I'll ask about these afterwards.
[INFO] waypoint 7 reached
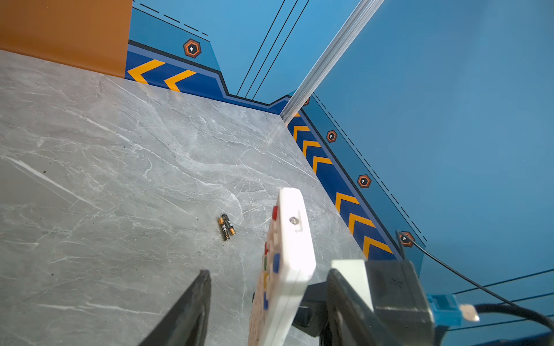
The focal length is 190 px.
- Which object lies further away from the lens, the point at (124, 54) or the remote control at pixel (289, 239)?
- I think the point at (124, 54).
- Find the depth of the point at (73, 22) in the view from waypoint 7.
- It's roughly 376 millimeters from the lens.
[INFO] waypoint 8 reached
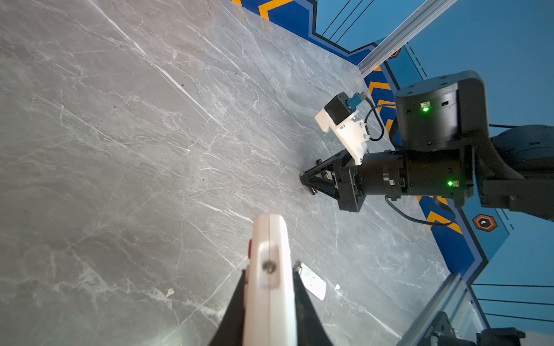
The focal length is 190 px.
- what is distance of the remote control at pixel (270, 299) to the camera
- Maybe 60 millimeters.
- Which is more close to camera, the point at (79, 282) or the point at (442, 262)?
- That's the point at (79, 282).
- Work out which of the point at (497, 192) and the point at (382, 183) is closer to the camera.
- The point at (497, 192) is nearer the lens.
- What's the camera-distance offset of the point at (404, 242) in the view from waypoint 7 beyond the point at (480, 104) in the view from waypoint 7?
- Roughly 123 millimeters farther from the camera.
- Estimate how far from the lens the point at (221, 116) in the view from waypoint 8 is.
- The point at (221, 116) in the view from waypoint 8 sits about 308 millimeters away.
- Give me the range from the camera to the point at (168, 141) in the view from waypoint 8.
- About 247 millimeters.
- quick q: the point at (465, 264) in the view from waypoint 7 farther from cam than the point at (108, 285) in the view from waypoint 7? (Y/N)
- Y
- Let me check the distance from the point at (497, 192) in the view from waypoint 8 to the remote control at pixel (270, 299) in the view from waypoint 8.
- My estimate is 249 millimeters.
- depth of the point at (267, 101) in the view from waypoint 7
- Its depth is about 796 millimeters.
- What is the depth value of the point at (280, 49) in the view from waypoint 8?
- Around 481 millimeters.
